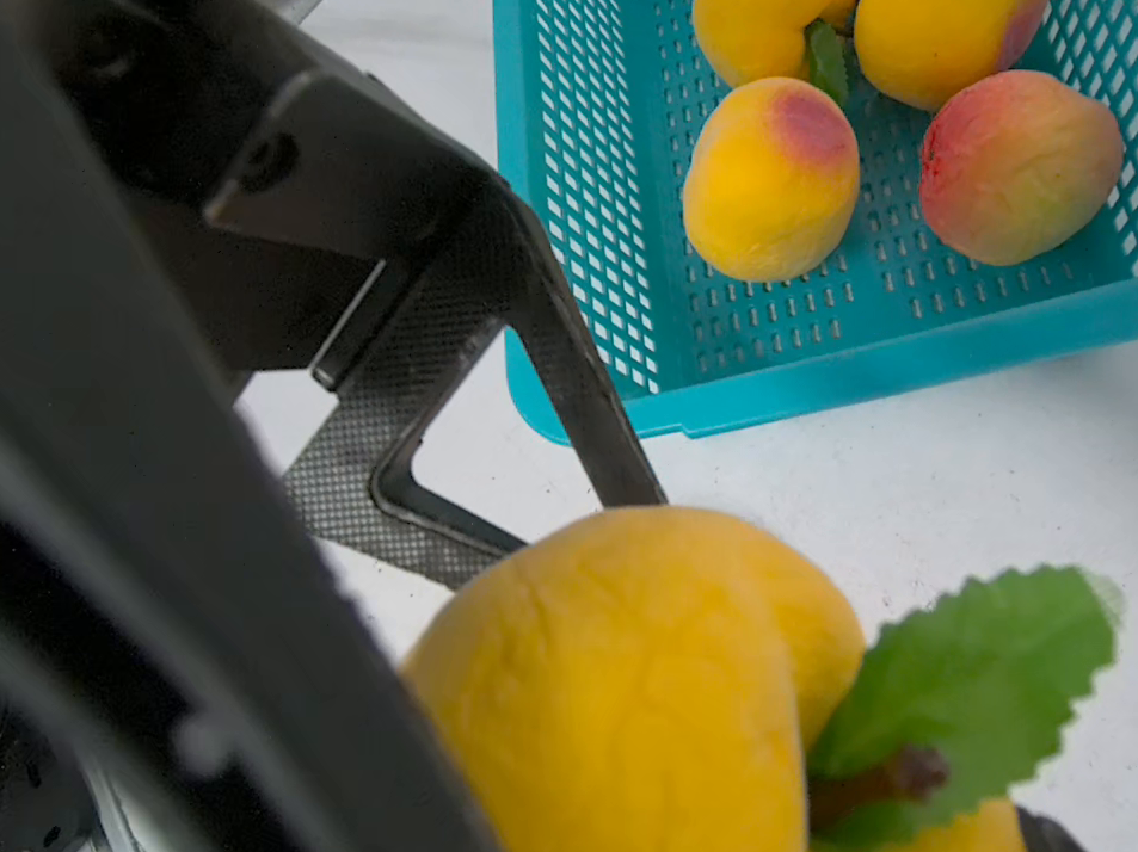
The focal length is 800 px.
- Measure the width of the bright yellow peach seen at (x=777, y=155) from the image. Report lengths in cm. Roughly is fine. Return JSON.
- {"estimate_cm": 7}
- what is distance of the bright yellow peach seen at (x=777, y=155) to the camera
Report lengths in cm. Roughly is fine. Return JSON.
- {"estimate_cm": 32}
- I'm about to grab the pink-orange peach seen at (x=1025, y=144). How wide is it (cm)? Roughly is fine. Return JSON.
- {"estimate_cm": 7}
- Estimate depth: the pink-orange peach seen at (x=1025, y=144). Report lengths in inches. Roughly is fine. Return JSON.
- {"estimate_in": 11}
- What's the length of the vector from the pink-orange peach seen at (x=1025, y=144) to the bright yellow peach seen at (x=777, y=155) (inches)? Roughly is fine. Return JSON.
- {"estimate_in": 4}
